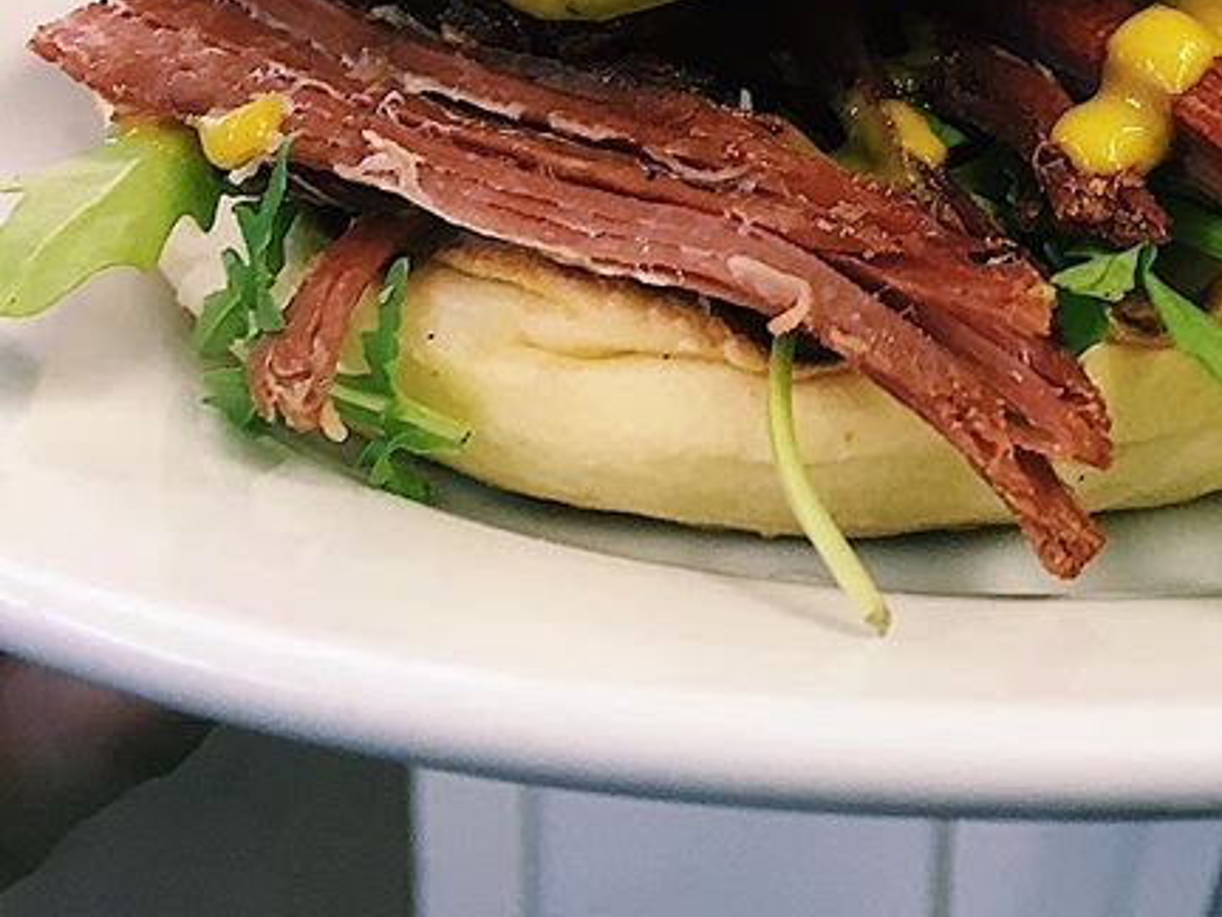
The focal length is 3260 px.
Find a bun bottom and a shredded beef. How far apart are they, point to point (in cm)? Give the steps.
Bun bottom: pixel (864, 454), depth ≈ 24.4 cm
Shredded beef: pixel (637, 202), depth ≈ 24.9 cm
Offset in the image plane ≈ 2.5 cm
Depth offset = 24.9 - 24.4 = 0.5 cm
Distance = √(offset in the image plane² + depth offset²) = √(2.5² + 0.5²) = 2.5 cm
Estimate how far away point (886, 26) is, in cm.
26.7
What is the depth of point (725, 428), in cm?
24.5
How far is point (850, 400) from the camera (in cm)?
24.4
